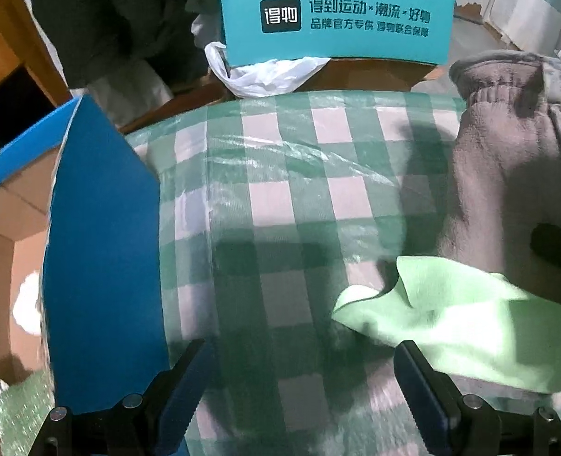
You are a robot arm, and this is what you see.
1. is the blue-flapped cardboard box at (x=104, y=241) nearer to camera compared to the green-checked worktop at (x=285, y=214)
yes
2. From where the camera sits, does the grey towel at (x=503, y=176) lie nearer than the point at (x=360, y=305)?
yes
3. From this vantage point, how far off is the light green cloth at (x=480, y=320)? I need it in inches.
It's 4.7in away.
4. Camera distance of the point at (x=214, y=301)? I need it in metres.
The depth is 0.175m.
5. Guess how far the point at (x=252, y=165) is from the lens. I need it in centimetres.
Somewhere near 21.5cm.
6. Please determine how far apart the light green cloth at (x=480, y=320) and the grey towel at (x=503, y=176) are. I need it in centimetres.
Estimated: 7.8cm.
